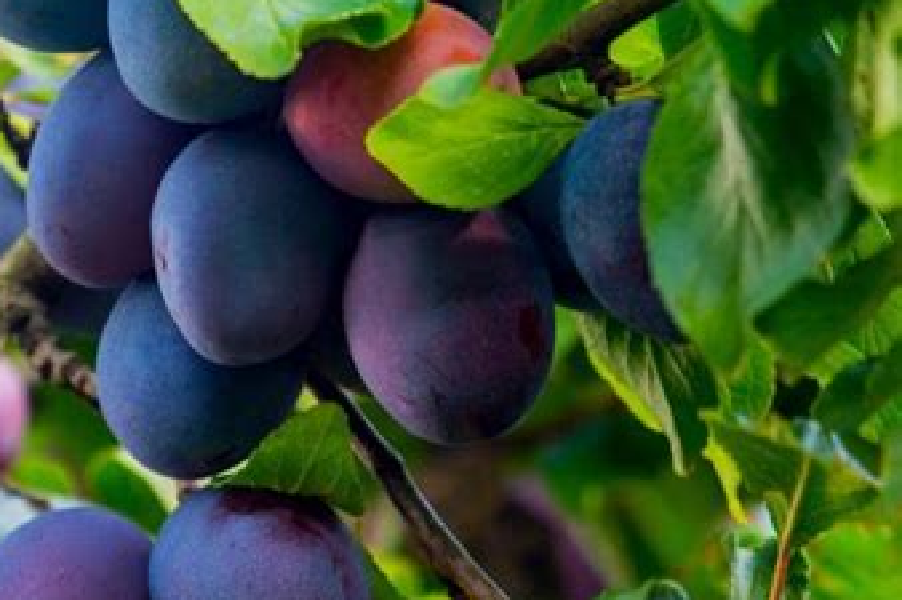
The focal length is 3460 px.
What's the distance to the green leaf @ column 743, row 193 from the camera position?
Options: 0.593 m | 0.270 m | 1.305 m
0.593 m
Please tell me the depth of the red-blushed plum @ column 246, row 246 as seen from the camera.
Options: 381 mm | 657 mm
657 mm
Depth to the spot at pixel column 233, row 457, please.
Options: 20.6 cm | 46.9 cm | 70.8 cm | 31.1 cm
70.8 cm
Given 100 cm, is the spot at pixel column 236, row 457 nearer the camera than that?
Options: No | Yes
Yes
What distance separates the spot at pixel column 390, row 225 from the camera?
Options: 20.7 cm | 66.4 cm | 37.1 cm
66.4 cm
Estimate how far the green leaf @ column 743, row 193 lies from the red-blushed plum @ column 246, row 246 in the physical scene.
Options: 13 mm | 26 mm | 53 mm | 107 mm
107 mm
